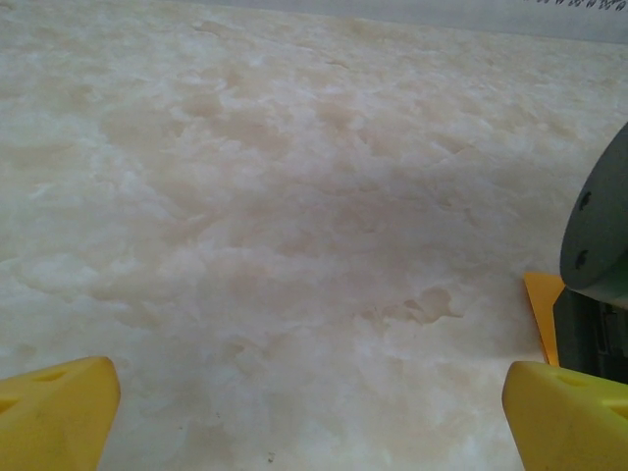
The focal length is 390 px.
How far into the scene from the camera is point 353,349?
262 mm

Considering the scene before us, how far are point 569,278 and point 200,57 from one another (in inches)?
16.28

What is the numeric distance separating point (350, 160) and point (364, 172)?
18mm

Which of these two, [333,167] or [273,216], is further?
[333,167]

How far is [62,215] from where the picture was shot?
0.28 metres

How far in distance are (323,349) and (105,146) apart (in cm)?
24.5

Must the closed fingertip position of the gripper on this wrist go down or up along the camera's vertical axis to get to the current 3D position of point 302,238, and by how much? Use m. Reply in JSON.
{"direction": "up", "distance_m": 0.034}

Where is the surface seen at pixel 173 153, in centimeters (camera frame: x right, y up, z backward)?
(-11.6, 7.3, -33.2)

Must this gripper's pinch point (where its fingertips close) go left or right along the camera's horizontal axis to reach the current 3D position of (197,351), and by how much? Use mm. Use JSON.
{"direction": "left", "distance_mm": 70}

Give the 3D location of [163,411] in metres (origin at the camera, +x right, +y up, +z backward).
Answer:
(-0.083, -0.100, -0.221)

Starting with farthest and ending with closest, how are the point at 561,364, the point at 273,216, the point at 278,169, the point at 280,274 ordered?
1. the point at 278,169
2. the point at 273,216
3. the point at 280,274
4. the point at 561,364

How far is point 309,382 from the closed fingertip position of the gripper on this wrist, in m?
0.16

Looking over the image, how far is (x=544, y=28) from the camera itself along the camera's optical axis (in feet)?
2.04

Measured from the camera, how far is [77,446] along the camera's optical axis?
0.265ft

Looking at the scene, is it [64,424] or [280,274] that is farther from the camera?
[280,274]

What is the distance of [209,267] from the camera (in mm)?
278

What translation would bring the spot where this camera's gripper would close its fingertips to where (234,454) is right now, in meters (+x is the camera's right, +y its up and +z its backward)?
(-0.042, -0.087, -0.121)

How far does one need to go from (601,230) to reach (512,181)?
12.22 inches

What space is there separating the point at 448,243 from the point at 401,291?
7.0 centimetres

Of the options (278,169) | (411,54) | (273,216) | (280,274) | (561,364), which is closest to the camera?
(561,364)

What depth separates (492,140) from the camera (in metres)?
0.42

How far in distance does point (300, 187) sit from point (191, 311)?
5.52 inches

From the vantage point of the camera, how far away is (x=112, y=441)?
0.682 feet

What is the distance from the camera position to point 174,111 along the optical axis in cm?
36.2

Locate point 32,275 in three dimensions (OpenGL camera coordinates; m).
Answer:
(-0.181, -0.024, -0.252)

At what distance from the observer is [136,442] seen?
21.0 centimetres

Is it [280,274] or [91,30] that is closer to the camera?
[280,274]
